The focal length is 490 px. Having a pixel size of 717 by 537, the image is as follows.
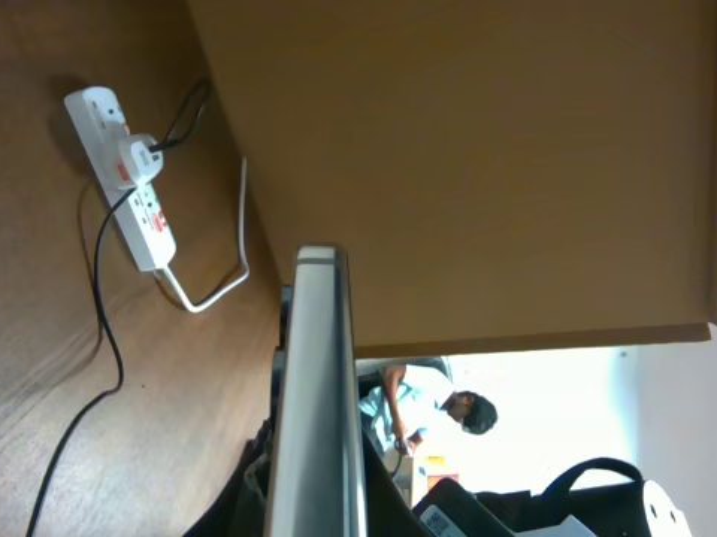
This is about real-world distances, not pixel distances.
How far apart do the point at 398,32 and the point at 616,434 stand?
9.899 feet

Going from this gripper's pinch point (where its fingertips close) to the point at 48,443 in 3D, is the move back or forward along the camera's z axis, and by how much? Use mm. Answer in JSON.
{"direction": "forward", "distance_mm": 293}

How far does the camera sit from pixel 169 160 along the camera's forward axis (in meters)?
0.650

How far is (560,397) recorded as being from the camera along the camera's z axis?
304.8cm

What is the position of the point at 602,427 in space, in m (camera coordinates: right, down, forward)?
(1.468, 0.962, 3.027)

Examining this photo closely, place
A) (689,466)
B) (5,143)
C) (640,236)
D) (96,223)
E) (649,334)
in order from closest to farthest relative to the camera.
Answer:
(5,143) < (96,223) < (640,236) < (649,334) < (689,466)

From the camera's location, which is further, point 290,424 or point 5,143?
point 5,143

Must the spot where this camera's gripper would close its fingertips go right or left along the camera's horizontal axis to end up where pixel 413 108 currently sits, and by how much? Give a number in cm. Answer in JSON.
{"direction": "right", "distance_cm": 9.7}

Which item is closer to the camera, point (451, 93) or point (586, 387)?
point (451, 93)

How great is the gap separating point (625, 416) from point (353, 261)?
2.712 meters

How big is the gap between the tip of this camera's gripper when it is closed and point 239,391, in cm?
69.2

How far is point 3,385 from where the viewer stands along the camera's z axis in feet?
1.170

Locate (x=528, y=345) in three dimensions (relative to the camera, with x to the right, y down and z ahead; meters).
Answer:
(0.327, 0.150, 0.967)

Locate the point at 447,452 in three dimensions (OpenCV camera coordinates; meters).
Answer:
(0.537, 1.127, 3.002)

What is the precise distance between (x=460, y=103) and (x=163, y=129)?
0.463m

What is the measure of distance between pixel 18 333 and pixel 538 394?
122.24 inches

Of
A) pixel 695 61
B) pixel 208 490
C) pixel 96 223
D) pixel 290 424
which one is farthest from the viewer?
pixel 695 61

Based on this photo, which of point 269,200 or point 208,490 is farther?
point 269,200

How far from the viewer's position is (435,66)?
77.9 centimetres

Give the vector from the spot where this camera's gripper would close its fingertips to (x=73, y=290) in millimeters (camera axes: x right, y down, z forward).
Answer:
(-265, -13, 349)

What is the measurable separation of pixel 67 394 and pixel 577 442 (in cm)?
325.8

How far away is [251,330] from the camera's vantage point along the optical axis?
2.702 feet

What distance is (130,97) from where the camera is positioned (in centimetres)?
58.6

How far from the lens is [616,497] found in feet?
0.797

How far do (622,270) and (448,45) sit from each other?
49.0cm

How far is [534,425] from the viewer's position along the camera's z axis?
10.180 ft

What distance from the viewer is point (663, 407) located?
9.403 feet
